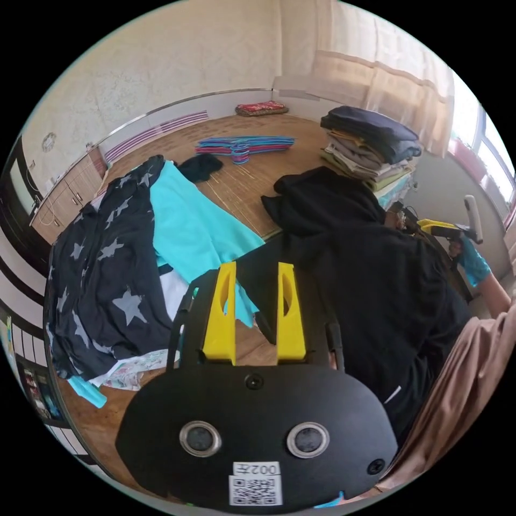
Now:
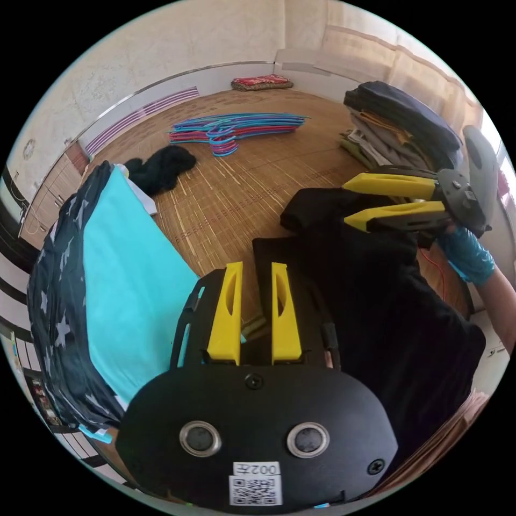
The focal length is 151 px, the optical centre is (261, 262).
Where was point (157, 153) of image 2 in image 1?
[196, 157]
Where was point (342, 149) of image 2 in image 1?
[322, 159]
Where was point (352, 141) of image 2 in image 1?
[328, 152]
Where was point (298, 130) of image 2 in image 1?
[291, 148]
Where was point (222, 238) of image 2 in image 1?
[245, 202]
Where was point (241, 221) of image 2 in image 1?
[256, 195]
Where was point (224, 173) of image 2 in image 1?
[243, 173]
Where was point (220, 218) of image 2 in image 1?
[243, 193]
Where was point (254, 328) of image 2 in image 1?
[267, 238]
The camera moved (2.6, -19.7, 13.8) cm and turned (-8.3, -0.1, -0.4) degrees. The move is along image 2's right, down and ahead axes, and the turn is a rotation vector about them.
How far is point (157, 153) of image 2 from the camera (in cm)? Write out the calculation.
Match in image 1: (196, 157)
Lens distortion: too large to triangulate
Depth by eye ≈ 29.2 cm
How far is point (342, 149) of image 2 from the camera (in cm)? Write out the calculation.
Match in image 1: (322, 159)
Lens distortion: too large to triangulate
Depth by eye ≈ 40.5 cm
